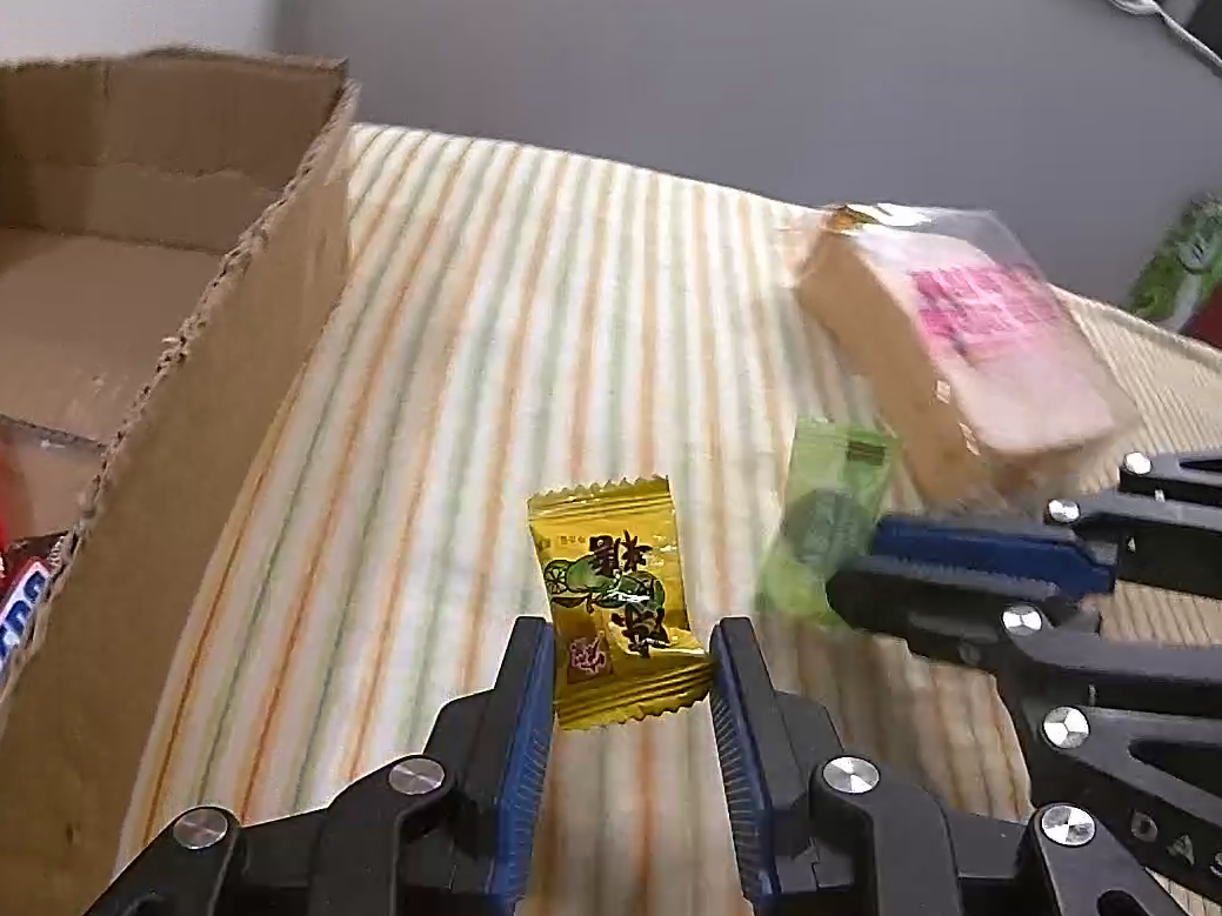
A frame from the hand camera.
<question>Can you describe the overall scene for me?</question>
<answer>Black gripper jaws with blue pads are reaching over a surface covered in a striped cloth, with a small wrapped item between the nearest pair. Other packaged items lie around, and there is an open container on one side. A plain grey wall is behind it all.</answer>
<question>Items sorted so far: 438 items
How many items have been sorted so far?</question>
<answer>So far, 438 items have been sorted.</answer>
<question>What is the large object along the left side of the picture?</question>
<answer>It is an open cardboard box.</answer>
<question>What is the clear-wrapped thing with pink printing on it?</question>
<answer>A packaged block, tan and pale pink</answer>
<question>How far from the camera would you say the striped cloth at pixel [531, 307] is?</question>
<answer>210 mm</answer>
